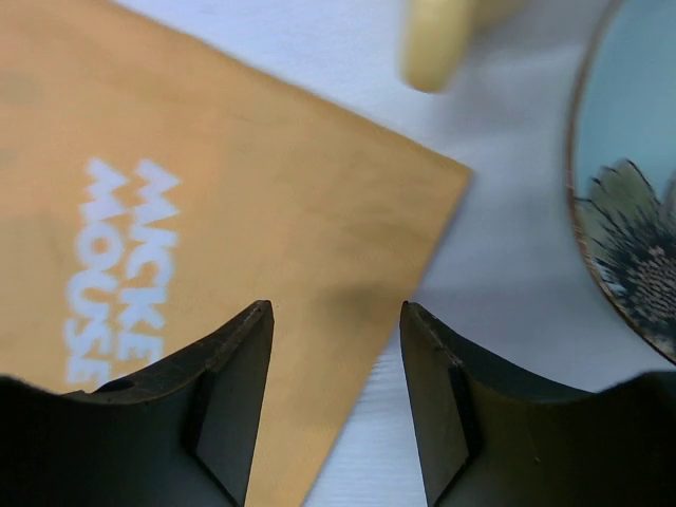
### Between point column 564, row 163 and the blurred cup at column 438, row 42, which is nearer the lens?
The blurred cup at column 438, row 42 is closer to the camera.

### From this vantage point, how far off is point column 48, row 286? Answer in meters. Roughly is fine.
The camera is 0.23 m from point column 48, row 286.

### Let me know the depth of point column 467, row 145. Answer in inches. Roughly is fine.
I'd estimate 7 in.

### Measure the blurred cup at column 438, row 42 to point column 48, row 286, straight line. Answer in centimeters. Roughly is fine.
About 23 cm apart.

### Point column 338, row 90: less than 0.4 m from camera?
yep

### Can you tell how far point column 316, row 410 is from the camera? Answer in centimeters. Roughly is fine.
It's 20 cm away.

